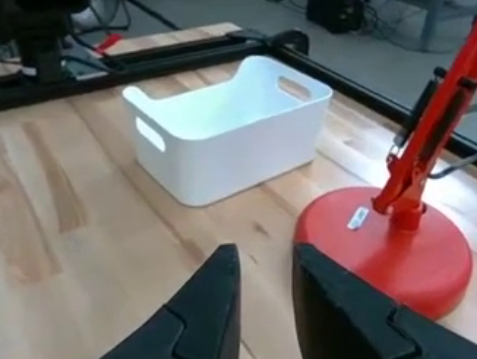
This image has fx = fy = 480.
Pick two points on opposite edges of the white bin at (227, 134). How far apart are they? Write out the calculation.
Actual span ≈ 20.7 cm
Edges: (136, 153), (327, 106)
Span in pixels = √((327 - 136)² + (153 - 106)²) = 197 px
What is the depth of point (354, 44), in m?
3.402
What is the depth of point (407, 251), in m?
0.386
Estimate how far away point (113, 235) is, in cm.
43.5
